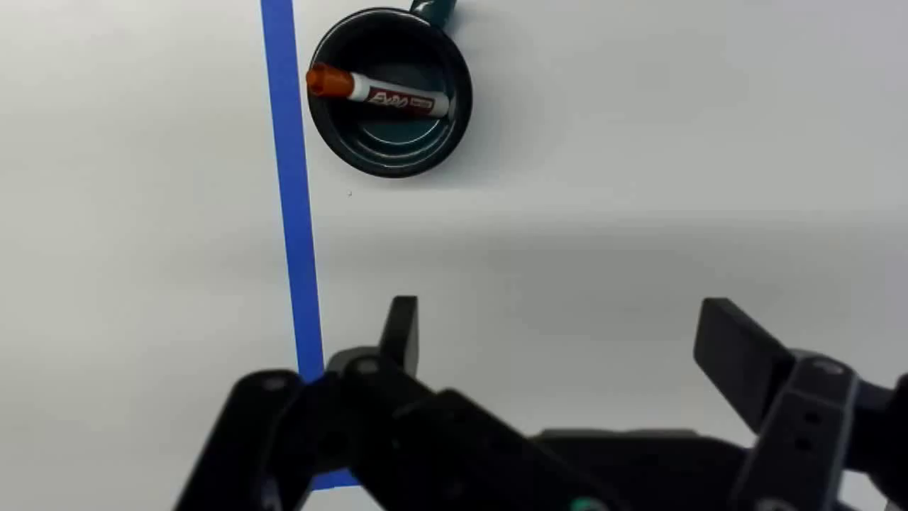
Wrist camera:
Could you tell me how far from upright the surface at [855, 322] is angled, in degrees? 90
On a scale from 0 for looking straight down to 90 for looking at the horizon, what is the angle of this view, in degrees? 18
